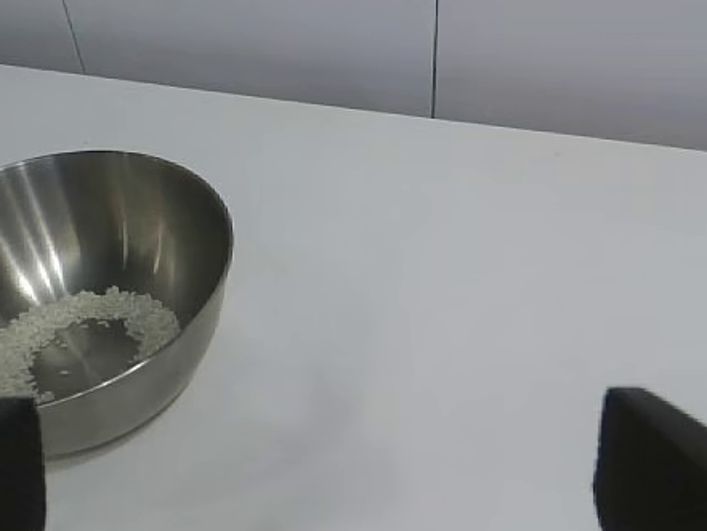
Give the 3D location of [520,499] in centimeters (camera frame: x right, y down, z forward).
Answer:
(8.5, 12.1, 43.7)

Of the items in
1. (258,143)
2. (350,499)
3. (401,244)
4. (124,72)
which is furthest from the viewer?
(124,72)

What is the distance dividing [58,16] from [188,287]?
0.450m

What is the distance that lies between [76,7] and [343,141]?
1.054 ft

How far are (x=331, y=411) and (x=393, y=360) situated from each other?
0.185ft

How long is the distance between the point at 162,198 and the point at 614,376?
298 millimetres

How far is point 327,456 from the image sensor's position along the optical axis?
0.456m

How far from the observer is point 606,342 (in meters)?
0.527

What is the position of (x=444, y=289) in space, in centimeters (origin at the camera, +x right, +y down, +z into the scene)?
(6.2, 1.6, 56.4)

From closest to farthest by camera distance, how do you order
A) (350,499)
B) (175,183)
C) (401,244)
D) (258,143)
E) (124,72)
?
(350,499), (175,183), (401,244), (258,143), (124,72)

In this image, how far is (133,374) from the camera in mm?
399

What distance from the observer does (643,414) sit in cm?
11.1

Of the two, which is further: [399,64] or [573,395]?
[399,64]

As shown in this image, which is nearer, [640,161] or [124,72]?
[640,161]

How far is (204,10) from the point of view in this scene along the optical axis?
2.531 feet

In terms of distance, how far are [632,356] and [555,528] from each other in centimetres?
13.8

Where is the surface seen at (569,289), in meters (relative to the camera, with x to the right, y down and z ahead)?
(0.145, 0.016, 0.565)

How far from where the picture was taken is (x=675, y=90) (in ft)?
2.324

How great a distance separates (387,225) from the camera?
0.621 metres

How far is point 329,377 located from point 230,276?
0.119m

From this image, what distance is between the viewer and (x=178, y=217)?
51.7cm

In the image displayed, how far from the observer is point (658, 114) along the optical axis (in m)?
0.727

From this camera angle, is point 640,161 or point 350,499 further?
point 640,161
